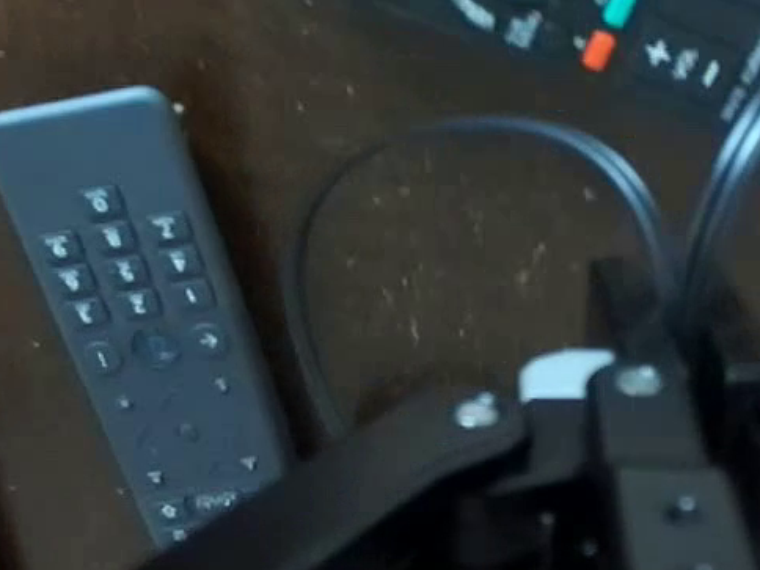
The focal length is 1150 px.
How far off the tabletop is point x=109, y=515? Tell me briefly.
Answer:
Point x=109, y=515 is 0.000 m above the tabletop.
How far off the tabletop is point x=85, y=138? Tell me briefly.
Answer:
Relative to the tabletop, the height of point x=85, y=138 is 0.027 m.
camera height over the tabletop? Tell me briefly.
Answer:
The lens's height over the tabletop is 0.270 m.
